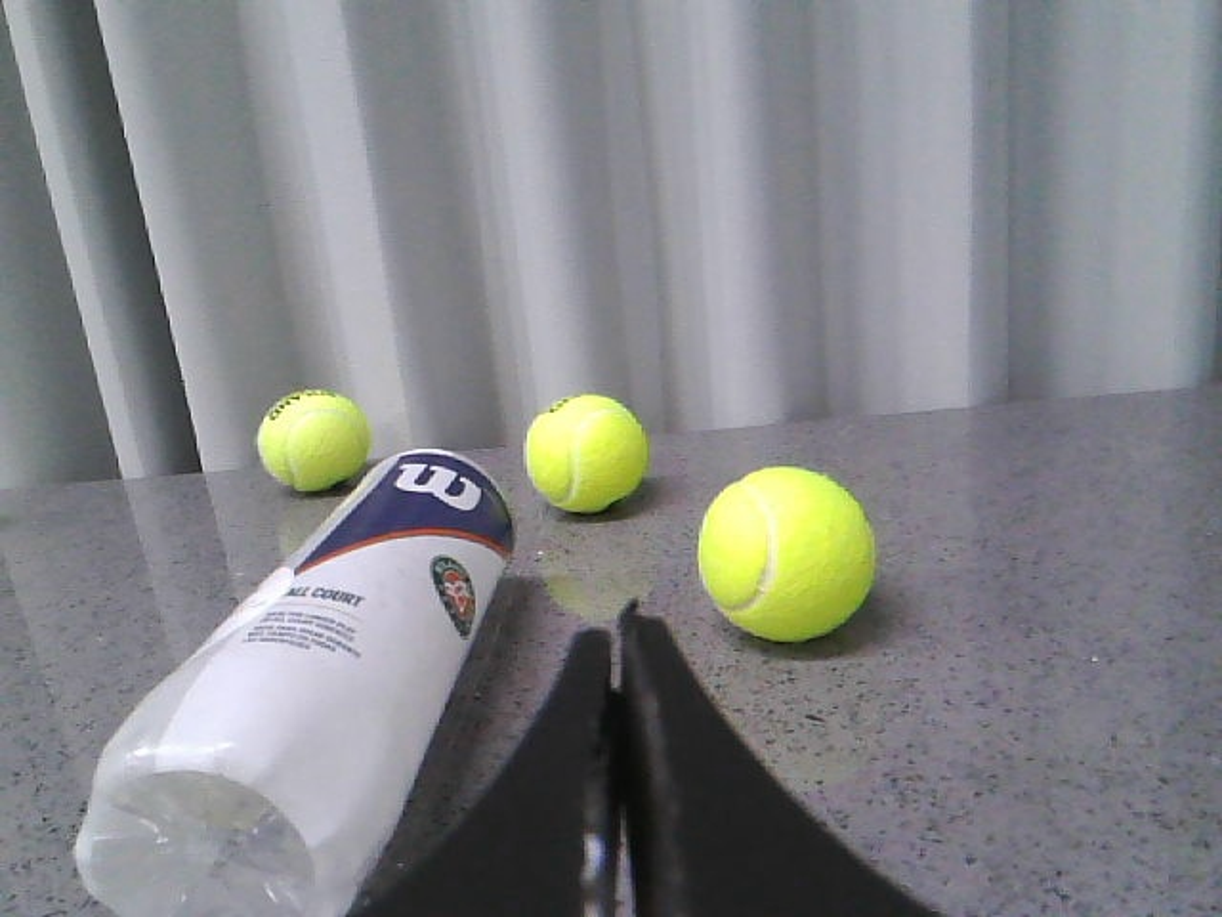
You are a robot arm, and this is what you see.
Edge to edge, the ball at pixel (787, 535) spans 64 millimeters.
